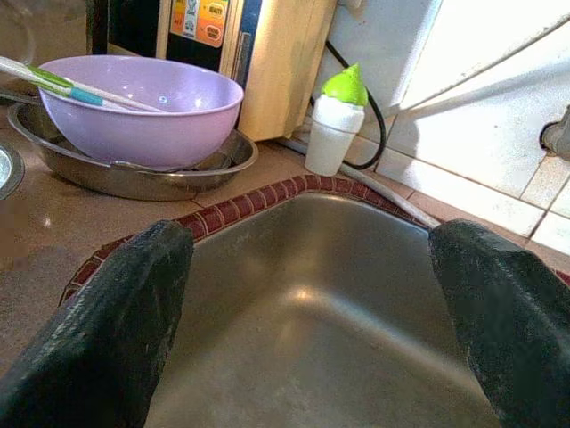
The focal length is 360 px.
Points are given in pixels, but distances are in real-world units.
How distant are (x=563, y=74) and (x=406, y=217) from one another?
8.01 inches

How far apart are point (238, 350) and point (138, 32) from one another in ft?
1.14

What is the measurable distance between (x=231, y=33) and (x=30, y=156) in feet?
0.65

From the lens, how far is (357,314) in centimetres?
38.6

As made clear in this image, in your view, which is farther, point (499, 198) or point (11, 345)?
point (499, 198)

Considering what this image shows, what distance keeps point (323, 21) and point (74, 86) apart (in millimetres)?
277

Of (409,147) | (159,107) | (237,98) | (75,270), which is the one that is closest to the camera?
(75,270)

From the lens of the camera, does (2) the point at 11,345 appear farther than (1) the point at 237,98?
No

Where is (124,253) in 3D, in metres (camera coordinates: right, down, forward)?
(-0.033, 0.009, 0.074)

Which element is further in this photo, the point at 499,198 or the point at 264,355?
the point at 499,198

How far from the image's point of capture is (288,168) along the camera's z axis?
38.6 cm

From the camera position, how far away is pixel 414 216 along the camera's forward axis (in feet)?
1.18

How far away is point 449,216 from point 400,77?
0.564ft

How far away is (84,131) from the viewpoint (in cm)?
22.6

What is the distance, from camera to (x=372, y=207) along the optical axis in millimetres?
375

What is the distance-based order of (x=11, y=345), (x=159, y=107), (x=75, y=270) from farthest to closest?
(x=159, y=107) → (x=75, y=270) → (x=11, y=345)

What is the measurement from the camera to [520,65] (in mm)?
361

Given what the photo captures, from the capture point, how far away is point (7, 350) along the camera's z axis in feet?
0.43

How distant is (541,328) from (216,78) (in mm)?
309

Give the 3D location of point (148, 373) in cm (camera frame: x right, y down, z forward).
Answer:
(-2.7, 3.2, 7.0)

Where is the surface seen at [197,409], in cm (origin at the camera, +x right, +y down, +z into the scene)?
(-6.7, 15.1, 26.9)

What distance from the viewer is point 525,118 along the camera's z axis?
1.215ft

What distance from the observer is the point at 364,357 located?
0.36 meters
